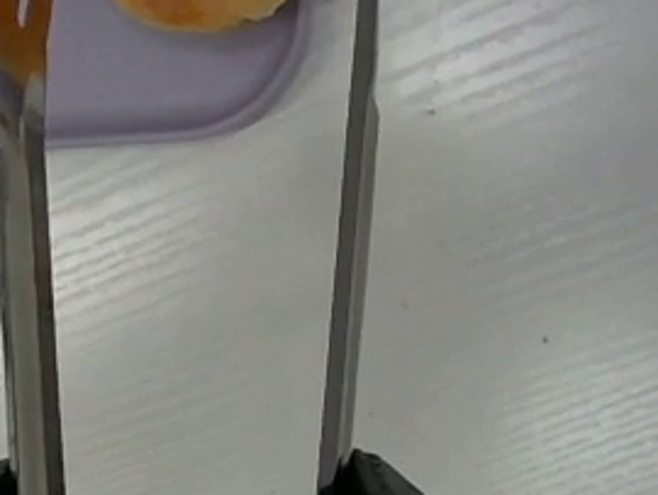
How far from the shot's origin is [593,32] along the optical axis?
26.6 centimetres

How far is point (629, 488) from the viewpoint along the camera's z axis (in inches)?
10.92

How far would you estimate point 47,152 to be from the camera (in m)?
0.28

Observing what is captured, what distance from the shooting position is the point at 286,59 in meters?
0.27

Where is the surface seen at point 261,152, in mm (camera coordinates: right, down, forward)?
(-19, -26, 274)

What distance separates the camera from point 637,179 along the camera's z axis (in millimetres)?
269

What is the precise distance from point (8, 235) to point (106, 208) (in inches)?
1.23

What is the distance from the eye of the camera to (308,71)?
27.0cm

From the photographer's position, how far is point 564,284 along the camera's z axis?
10.74 inches

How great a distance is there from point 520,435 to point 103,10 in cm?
16.6

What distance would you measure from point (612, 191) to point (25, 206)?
0.16 meters

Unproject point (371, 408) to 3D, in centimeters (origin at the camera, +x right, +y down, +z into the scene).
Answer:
(1.2, 4.7, 27.9)

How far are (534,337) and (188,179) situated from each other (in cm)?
10.6

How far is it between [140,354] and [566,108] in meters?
0.14

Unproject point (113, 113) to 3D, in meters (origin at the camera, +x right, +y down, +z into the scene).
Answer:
(-0.061, -0.037, 0.271)

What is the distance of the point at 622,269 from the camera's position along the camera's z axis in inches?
10.70

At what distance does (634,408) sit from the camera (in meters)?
0.28

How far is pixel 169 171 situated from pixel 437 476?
0.12 meters
